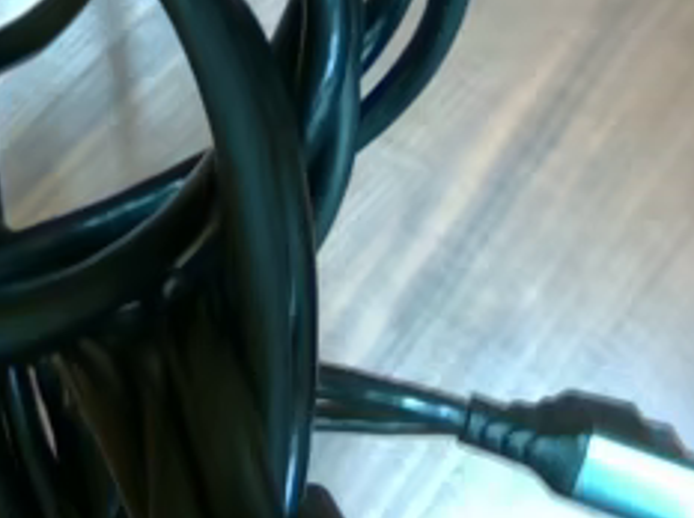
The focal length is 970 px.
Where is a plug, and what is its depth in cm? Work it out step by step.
Pixel: (603, 453)
Edges: (620, 517), (656, 423)
Size in the image = √((656 − 620)² + (517 − 423)²) = 101 px
True size ≈ 3.0 cm
Distance = focal length × true size / size in the image = 970 × 3.0 / 101 = 28.8 cm
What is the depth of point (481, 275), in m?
0.281
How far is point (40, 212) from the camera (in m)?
0.261
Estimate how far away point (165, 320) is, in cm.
9.2
